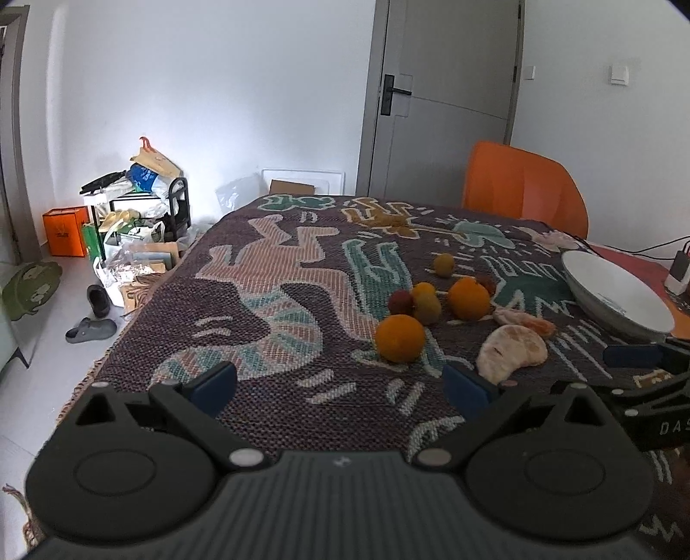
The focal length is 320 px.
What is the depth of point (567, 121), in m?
1.064
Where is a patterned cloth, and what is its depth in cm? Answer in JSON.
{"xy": [283, 292], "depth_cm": 30.0}
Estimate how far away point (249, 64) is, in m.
1.368
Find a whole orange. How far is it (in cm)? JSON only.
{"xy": [401, 337], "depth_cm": 22.7}
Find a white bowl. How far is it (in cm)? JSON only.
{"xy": [609, 294], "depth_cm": 35.8}
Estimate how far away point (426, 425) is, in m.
0.187
